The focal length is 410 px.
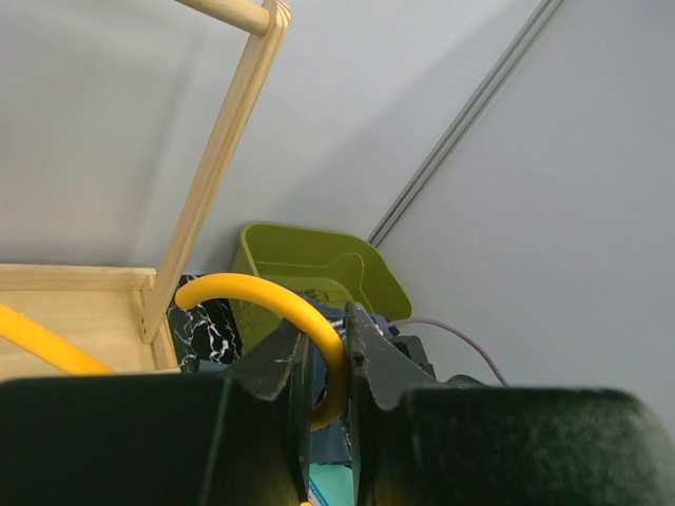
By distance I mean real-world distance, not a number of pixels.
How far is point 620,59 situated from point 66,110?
88.8 centimetres

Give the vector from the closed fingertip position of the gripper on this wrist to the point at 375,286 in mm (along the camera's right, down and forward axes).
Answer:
(95, 54, 886)

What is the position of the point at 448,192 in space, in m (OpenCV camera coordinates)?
(0.258, -0.152, 0.966)

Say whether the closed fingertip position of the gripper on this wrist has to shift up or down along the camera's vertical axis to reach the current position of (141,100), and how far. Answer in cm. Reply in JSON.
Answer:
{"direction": "up", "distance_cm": 24.2}

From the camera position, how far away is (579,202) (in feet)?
2.47

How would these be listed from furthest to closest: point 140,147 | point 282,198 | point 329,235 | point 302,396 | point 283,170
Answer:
point 329,235
point 282,198
point 283,170
point 140,147
point 302,396

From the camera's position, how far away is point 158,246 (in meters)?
0.79

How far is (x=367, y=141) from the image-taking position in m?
0.86

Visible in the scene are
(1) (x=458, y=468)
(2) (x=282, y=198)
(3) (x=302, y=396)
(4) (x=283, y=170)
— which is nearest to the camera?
(1) (x=458, y=468)

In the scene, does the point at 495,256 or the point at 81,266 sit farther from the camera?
the point at 495,256

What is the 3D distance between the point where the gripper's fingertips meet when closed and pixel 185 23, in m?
0.55

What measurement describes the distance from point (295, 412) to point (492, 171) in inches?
35.28

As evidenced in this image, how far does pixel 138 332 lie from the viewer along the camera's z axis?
0.72 metres

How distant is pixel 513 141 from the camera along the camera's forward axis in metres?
0.85

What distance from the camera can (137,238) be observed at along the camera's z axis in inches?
29.85

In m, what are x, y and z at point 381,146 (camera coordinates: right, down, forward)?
(0.091, -0.240, 0.889)

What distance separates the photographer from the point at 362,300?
1067mm

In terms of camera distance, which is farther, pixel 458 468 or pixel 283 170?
pixel 283 170

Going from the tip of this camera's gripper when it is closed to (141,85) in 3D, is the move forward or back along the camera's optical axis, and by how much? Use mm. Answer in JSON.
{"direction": "forward", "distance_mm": 418}

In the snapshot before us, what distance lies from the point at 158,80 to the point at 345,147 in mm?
380

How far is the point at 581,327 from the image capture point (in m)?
0.74

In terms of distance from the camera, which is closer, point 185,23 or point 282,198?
point 185,23

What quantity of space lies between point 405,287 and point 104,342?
674 millimetres

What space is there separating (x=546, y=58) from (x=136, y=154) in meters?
0.79

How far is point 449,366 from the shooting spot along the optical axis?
3.100 ft

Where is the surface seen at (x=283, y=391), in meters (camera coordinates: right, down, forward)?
(-0.010, 0.023, 0.071)

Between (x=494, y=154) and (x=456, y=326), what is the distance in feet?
1.28
